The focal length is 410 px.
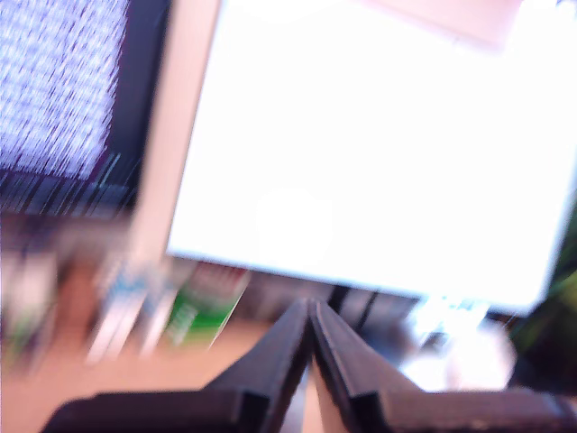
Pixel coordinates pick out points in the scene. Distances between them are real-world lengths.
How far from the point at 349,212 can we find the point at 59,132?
0.36m

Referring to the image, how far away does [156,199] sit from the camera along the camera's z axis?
21.58 inches

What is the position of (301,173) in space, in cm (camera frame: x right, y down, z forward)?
(0.3, -6.7, 53.1)

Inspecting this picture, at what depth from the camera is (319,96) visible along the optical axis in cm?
52.0

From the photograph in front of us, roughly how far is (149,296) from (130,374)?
11.1 cm

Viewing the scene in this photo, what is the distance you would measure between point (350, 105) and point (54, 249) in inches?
17.71

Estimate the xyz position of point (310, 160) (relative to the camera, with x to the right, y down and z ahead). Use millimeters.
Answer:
(15, -85, 530)

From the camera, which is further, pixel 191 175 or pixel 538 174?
pixel 538 174

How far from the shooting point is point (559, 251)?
0.67 meters

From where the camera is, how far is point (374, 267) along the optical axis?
57.3 centimetres

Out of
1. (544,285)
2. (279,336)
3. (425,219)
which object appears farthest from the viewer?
(544,285)

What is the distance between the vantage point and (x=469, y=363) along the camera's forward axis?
2.047ft

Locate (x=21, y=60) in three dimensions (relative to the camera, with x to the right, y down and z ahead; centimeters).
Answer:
(-28.4, -16.8, 41.7)

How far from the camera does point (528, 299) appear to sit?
63.4cm

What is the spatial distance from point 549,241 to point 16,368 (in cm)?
70.6

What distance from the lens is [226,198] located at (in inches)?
20.37

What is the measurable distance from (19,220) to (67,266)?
0.12 meters

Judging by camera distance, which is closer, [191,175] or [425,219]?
[191,175]

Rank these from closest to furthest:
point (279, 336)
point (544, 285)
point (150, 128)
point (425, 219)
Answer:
point (279, 336) → point (150, 128) → point (425, 219) → point (544, 285)

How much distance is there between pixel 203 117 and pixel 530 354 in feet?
2.28

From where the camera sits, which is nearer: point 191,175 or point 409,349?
point 191,175

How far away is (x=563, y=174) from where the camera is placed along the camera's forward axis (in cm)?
61.3

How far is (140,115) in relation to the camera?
505 millimetres
